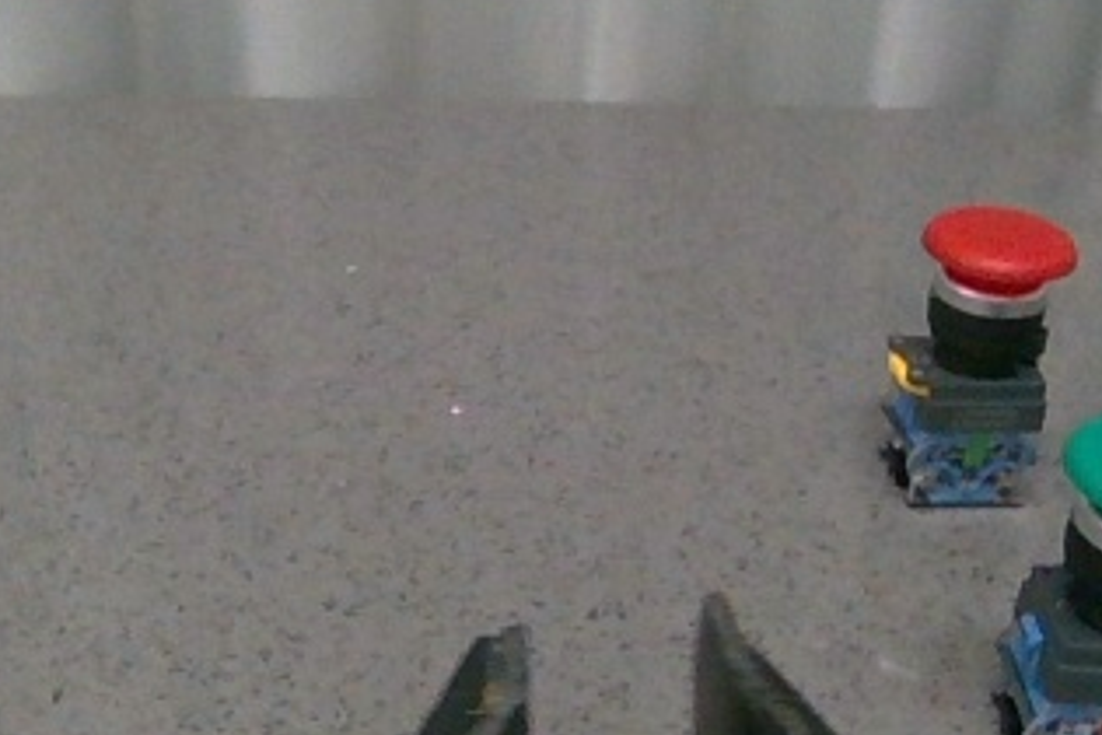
What's the minimum gripper opening that fits around the red button?
Maybe 37 mm.
